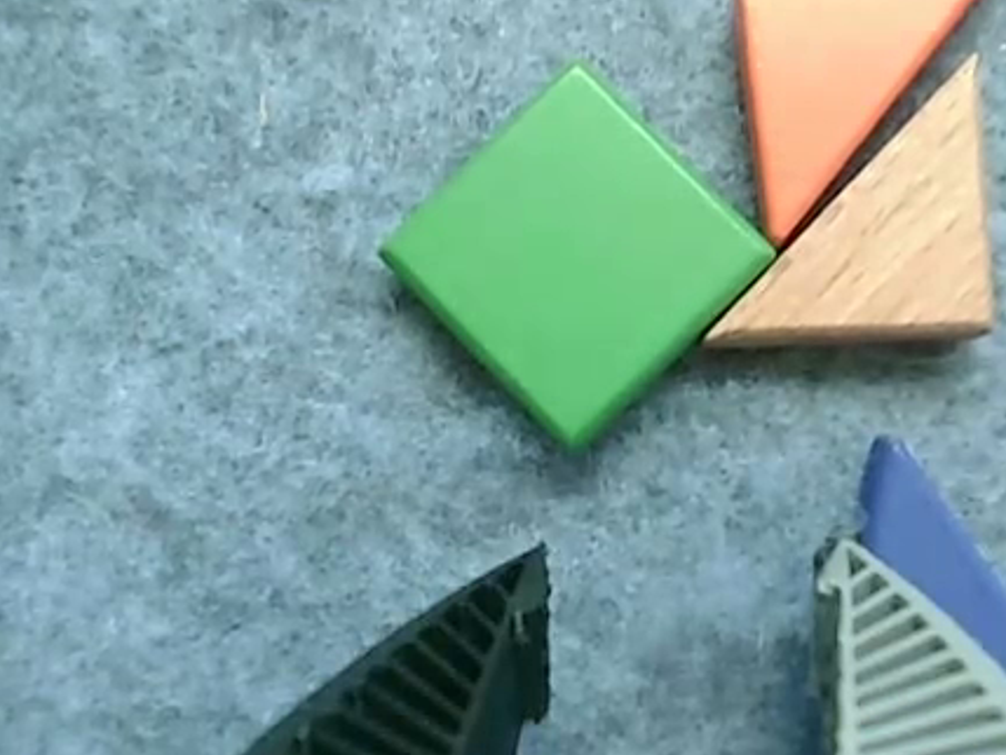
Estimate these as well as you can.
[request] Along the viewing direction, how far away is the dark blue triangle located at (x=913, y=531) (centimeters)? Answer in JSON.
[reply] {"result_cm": 12.4}
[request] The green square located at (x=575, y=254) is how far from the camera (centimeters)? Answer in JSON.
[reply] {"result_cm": 12.8}
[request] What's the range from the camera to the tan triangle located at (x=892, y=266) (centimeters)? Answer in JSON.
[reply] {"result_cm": 12.7}
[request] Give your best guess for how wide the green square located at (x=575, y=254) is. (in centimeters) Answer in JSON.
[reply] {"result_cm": 3.4}
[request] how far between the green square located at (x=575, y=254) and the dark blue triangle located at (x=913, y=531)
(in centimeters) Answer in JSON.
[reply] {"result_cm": 5.2}
